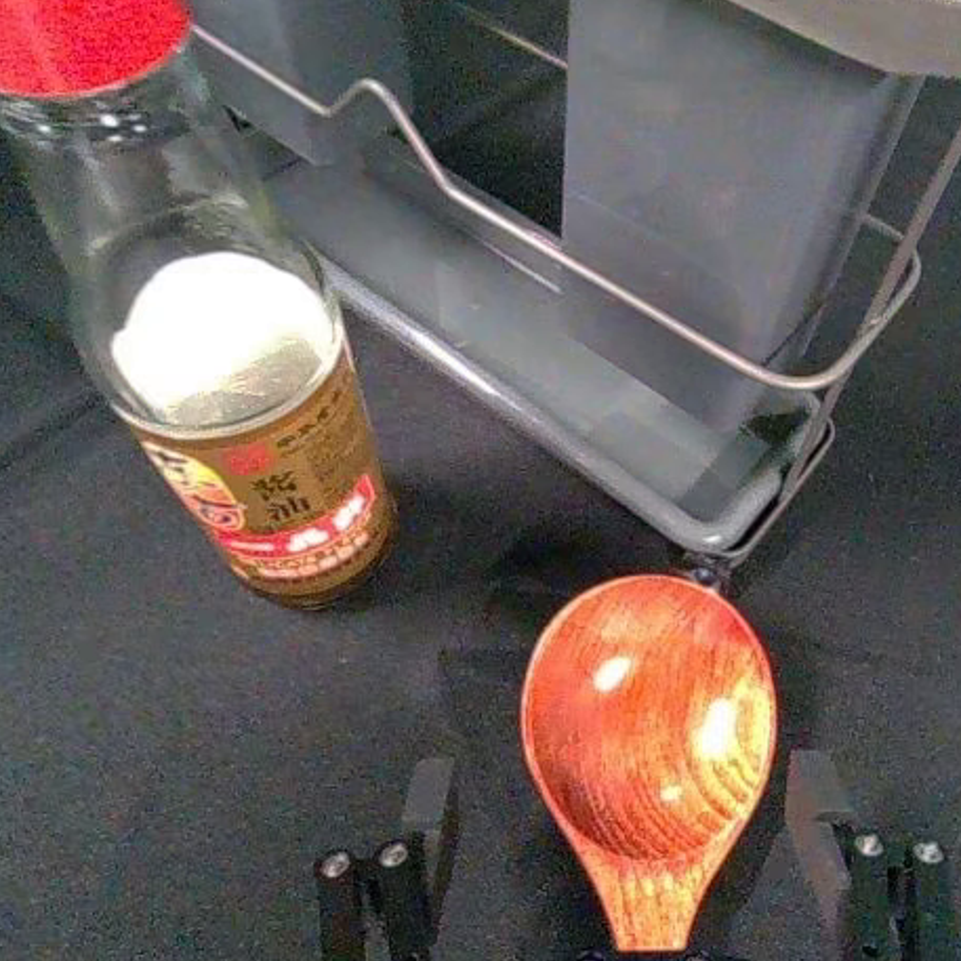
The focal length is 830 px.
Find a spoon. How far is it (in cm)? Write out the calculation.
Location: (652, 732)
Endpoints: (586, 591), (723, 861)
Size in pixels = √((723 − 586)² + (861 − 591)²) = 303 px
Physical size ≈ 6.7 cm
Distance from the camera = focal length × physical size / size in pixels = 830 × 6.7 / 303 = 18.4 cm
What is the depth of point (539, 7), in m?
0.387
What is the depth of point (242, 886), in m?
0.189
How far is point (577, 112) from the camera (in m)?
0.165
